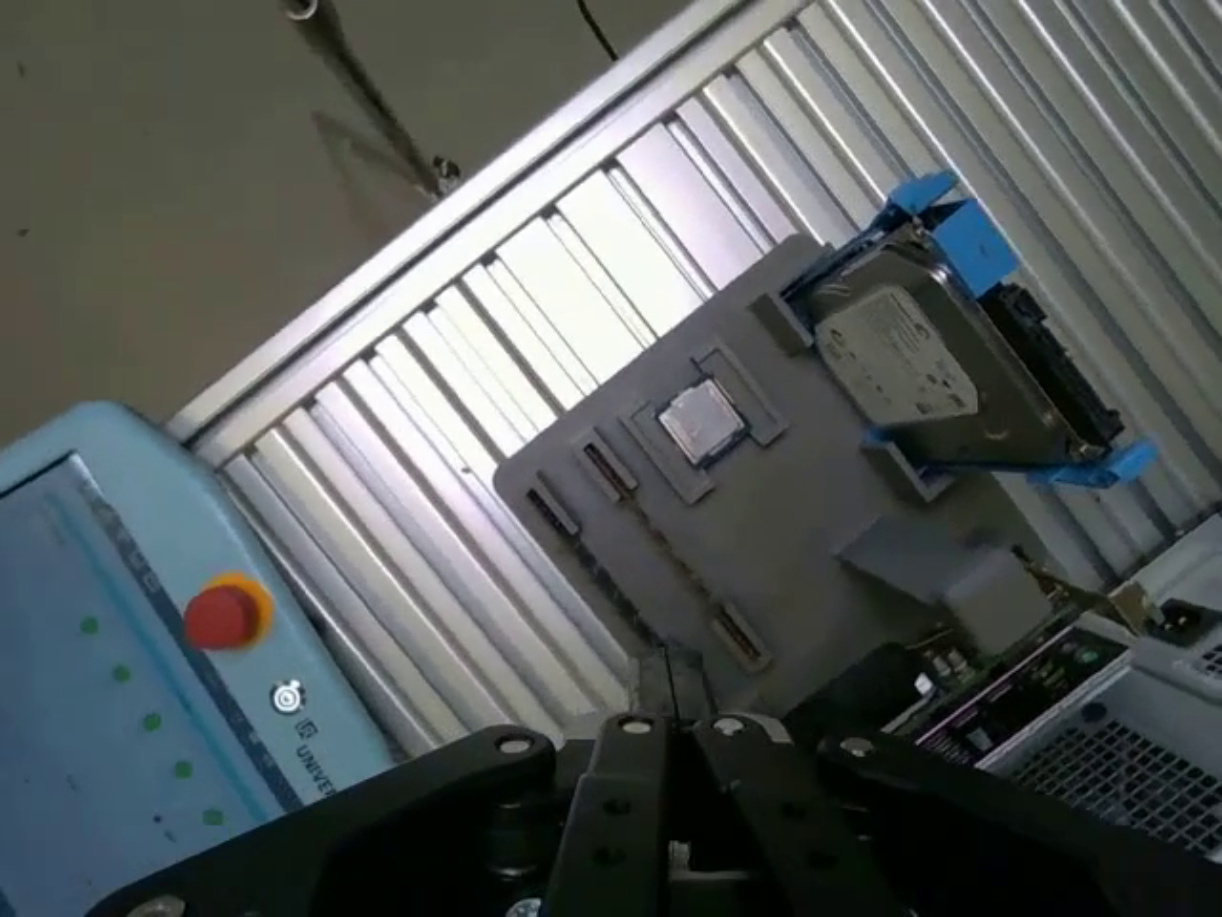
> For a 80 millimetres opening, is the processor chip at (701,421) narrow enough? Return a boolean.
True
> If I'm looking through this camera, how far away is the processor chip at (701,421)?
375 millimetres
